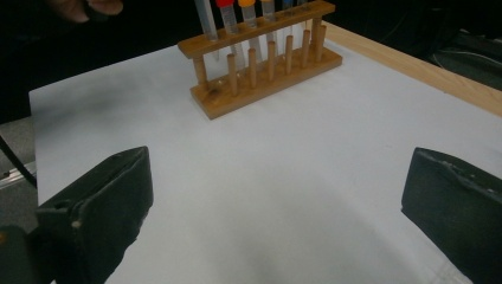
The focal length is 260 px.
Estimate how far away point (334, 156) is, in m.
0.290
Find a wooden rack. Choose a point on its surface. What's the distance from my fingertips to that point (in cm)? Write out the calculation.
Where the fingertips would meet: pixel (270, 156), depth ~ 11.2 cm
Wooden rack: pixel (221, 94), depth ~ 35.9 cm
Forward = object depth - fingertip depth = 35.9 - 11.2 = 24.7 cm
Right of the fingertips ~ -4.9 cm
Down from the fingertips ~ -7.3 cm
Distance = sqrt(forward**2 + right**2 + down**2) = sqrt(24.7**2 + (-4.9)**2 + (-7.3)**2) = 26.2 cm
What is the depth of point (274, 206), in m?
0.251
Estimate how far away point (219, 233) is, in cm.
23.4
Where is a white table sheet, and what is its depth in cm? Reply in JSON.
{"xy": [280, 175], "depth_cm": 27.6}
